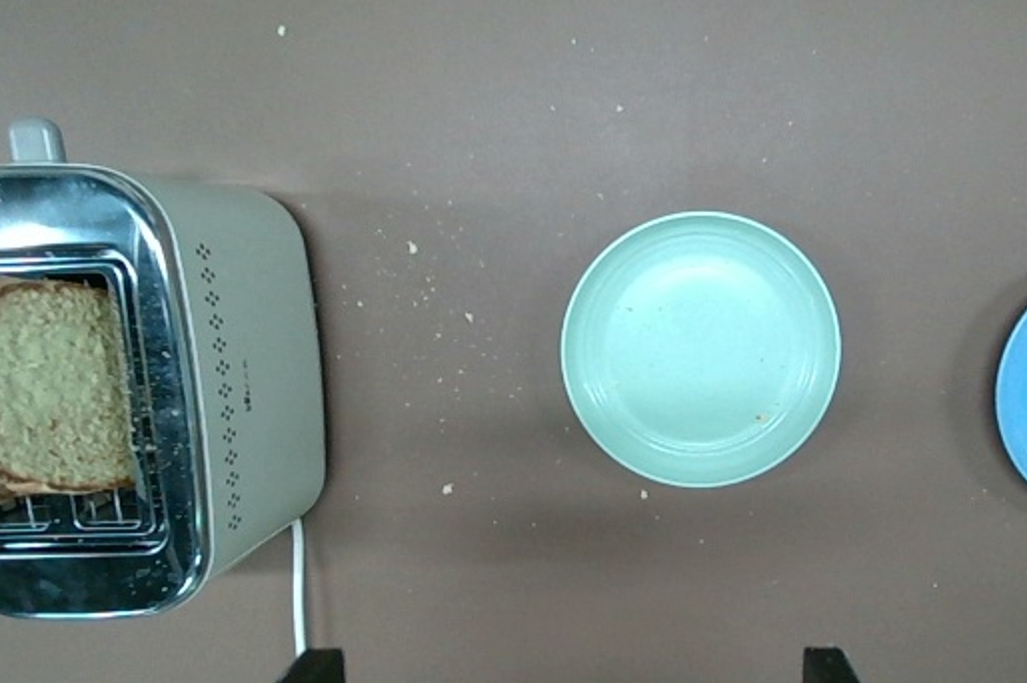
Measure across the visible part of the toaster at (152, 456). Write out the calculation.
True span ≈ 23.7 cm
Opposite edges: (152, 178), (152, 612)
Span in the image = 612 − 178 = 434 px
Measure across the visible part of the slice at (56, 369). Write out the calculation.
True span ≈ 10.6 cm
Opposite edges: (56, 280), (56, 492)
Span in the image = 492 − 280 = 212 px
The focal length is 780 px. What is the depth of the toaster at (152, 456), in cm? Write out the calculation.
Depth = focal length × true span ÷ span in the image = 780 × 23.7 ÷ 434 = 42.6 cm
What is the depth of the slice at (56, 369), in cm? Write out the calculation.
Depth = focal length × true span ÷ span in the image = 780 × 10.6 ÷ 212 = 39.0 cm
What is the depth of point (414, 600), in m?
0.611
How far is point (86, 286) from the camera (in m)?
0.404
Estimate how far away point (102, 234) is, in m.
0.391
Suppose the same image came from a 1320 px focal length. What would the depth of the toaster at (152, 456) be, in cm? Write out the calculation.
Depth = focal length × true span ÷ span in the image = 1320 × 23.7 ÷ 434 = 72.1 cm
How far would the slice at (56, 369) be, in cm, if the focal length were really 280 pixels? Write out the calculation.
Depth = focal length × true span ÷ span in the image = 280 × 10.6 ÷ 212 = 14.0 cm
